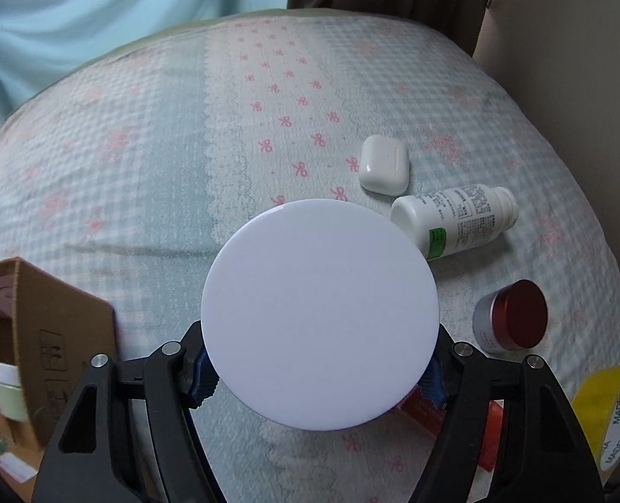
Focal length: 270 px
| depth of the red lid at 512,316 | 14.1 centimeters. |
| viewer distance to the bed at 145,144 | 21.9 centimeters. |
| the white earbud case at 384,164 depth (from camera) | 20.6 centimeters. |
| the bed at 145,144 ↔ the white-lidded jar at 321,314 distance | 25.6 centimeters. |
| depth of the white pill bottle at 458,220 | 15.9 centimeters. |
| larger camera distance the spot at 540,276 or the white-lidded jar at 321,314 | The spot at 540,276. |
| sensor-to-spot at 314,78 distance | 26.6 centimeters. |
| the spot at 208,236 depth from viewpoint | 19.0 centimeters. |
